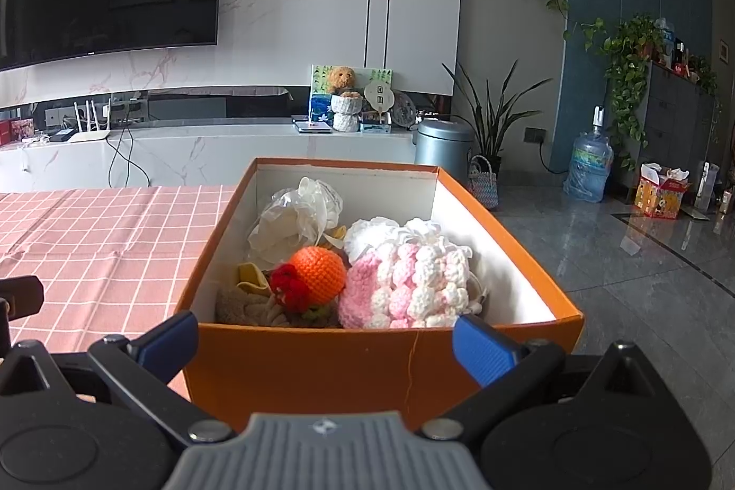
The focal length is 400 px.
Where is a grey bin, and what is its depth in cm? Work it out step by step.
Location: (444, 143)
Opposite edges: (416, 147), (469, 155)
Span in the image = √((469 - 416)² + (155 - 147)²) = 54 px
True span ≈ 22.3 cm
Distance from the camera = focal length × true span / span in the image = 400 × 22.3 / 54 = 165.2 cm
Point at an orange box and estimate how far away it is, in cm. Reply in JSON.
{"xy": [243, 370], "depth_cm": 17.7}
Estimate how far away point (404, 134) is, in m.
1.747
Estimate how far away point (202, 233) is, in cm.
49.7
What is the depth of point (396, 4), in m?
1.704
